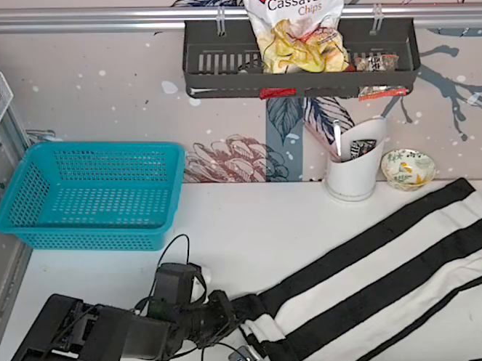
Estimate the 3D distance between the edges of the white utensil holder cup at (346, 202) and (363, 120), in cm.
18.4
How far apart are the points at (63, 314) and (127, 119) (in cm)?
68.1
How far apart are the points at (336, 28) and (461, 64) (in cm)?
33.4
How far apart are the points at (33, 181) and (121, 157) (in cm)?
19.9
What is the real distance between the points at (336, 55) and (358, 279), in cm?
42.9
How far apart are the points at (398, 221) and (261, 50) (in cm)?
48.8
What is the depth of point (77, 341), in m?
0.589
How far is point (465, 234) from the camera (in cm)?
111.2
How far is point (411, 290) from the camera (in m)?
1.040
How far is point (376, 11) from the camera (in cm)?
92.8
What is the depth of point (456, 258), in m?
1.065
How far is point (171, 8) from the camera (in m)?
0.969
